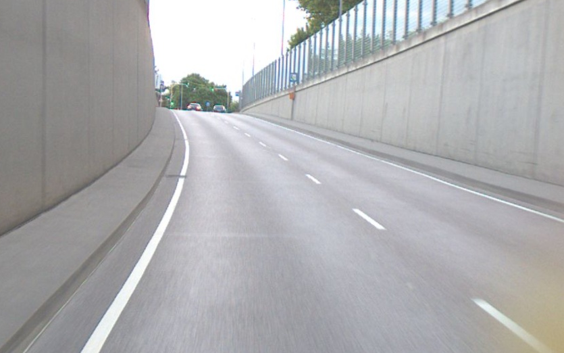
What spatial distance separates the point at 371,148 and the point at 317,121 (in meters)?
22.1

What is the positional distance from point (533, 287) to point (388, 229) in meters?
5.37

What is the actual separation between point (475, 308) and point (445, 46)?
26396 millimetres

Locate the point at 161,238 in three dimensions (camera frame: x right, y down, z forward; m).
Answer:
(-1.54, 0.75, 14.03)

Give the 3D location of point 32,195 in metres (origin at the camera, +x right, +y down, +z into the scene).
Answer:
(-3.03, 0.21, 13.29)

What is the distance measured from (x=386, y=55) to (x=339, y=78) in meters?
12.3

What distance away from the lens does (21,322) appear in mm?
7478

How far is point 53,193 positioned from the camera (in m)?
14.9

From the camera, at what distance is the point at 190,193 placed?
21.6 metres

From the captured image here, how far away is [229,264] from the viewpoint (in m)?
11.8

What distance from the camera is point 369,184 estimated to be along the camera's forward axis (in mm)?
25717

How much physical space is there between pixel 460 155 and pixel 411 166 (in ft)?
5.19

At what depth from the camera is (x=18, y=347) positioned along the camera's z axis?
701 cm

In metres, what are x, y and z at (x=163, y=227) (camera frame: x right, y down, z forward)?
(-1.66, 0.68, 15.30)

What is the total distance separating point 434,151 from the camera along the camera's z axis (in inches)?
1384

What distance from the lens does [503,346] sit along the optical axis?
773cm

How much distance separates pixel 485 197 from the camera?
74.5ft
